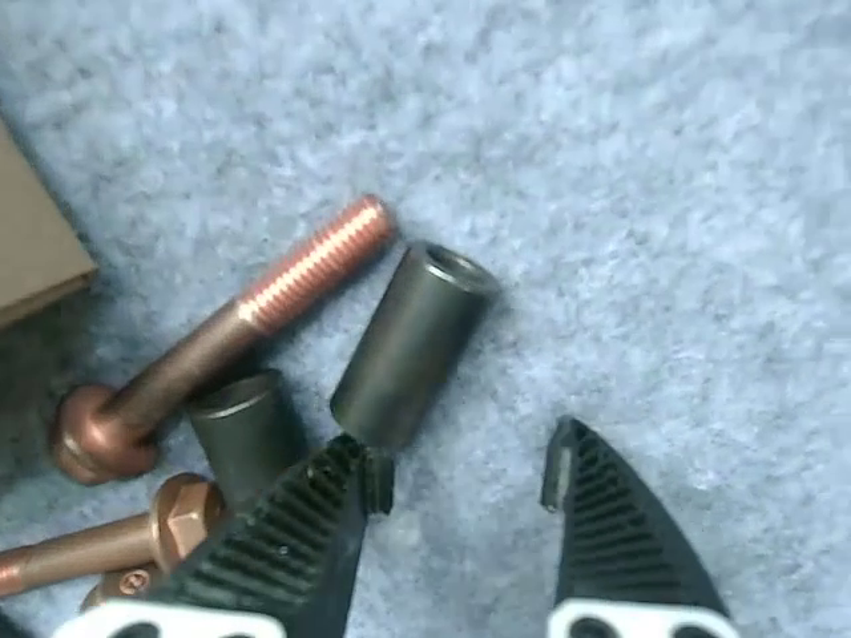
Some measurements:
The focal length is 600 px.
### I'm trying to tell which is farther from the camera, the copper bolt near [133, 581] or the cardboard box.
The more distant is the copper bolt.

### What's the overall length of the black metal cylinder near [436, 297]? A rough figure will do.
4 centimeters or so.

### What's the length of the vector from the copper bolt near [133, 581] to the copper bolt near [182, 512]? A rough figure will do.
Estimated: 3 centimeters.

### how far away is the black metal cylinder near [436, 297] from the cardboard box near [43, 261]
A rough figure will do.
6 centimeters or so.

